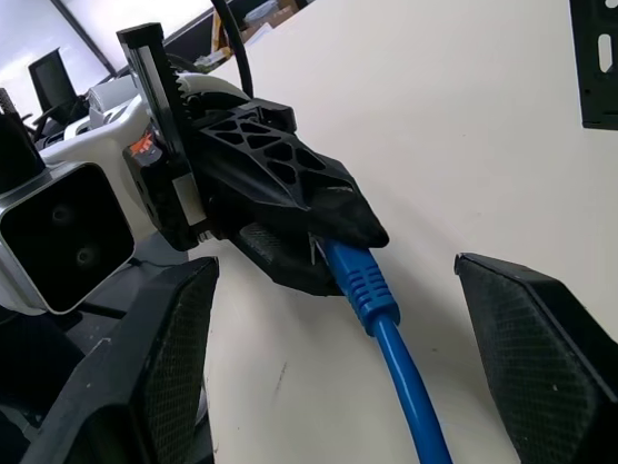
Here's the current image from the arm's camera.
Operator: Please verify whether the lens is less than 17 in from pixel (297, 428). (yes/no)
Robot: yes
Operator: Can you tell how far pixel (272, 345) is from the camera?
Robot: approx. 9.0 in
Operator: Please determine how far apart pixel (23, 190) and pixel (171, 219) are.
Robot: approx. 2.0 in
Operator: How far is pixel (59, 163) located from pixel (199, 96)?
Robot: approx. 2.6 in
Operator: From this vantage point, how far off is pixel (171, 219)?
Robot: approx. 6.6 in
Operator: Work out how far pixel (23, 190) is from the camera's viewpoint.
Robot: approx. 5.7 in
Operator: From where this photo was taken, how far away is pixel (291, 190)?
Robot: approx. 5.0 in
Operator: Along the viewing direction, how far away is pixel (199, 96)?
Robot: approx. 7.7 in
